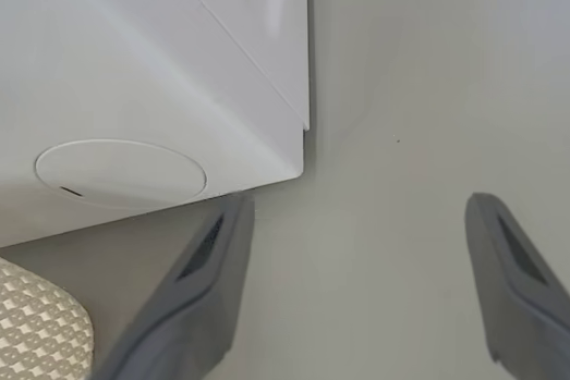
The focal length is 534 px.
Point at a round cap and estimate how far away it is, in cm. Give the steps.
Location: (121, 173)
Endpoints: (40, 156), (201, 191)
Span in the image = √((201 - 40)² + (191 - 156)²) = 165 px
Real span ≈ 10.6 cm
Distance = focal length · real span / span in the image = 534 · 10.6 / 165 = 34.3 cm
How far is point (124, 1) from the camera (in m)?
0.228
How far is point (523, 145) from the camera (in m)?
0.334
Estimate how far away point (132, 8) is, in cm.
23.1
